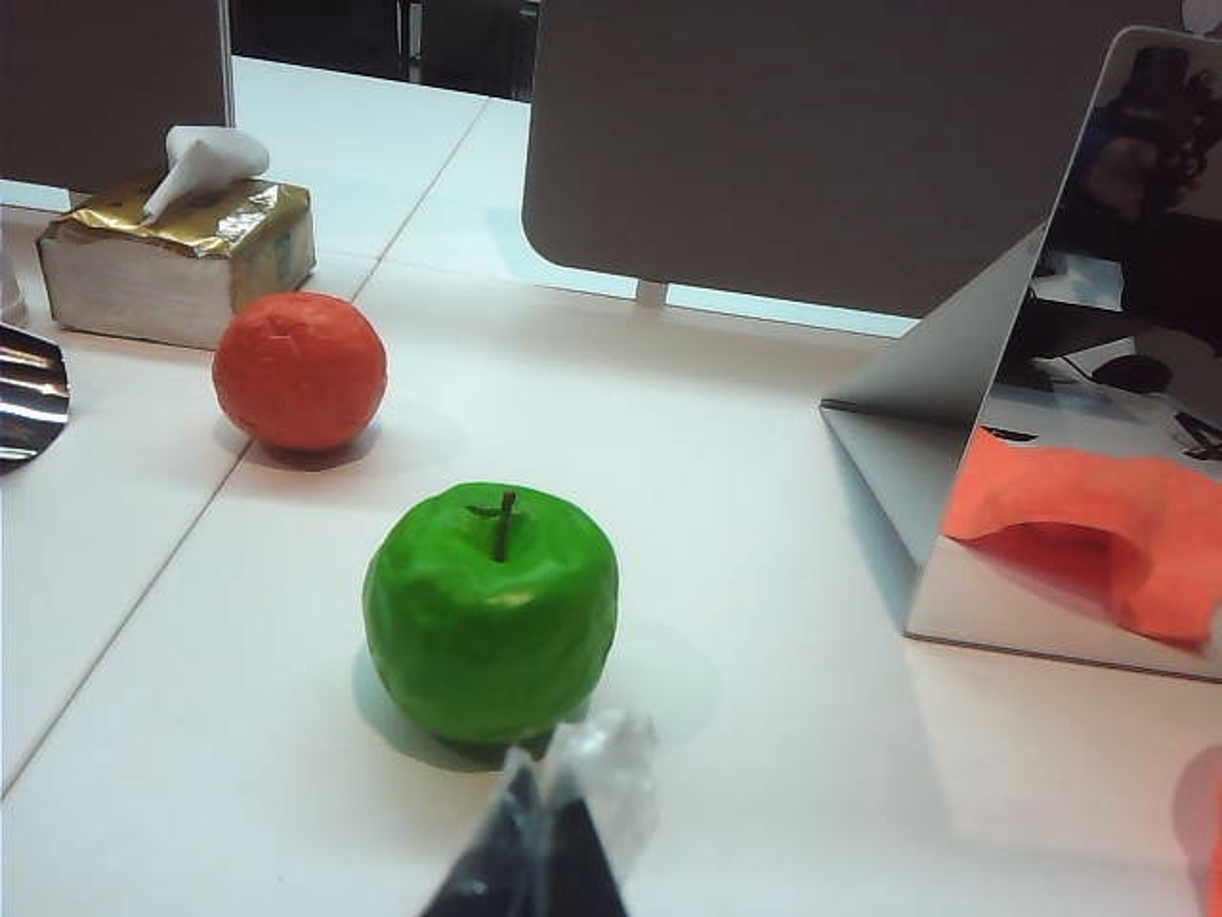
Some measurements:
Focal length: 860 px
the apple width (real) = 0.077 meters
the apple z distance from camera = 0.244 meters
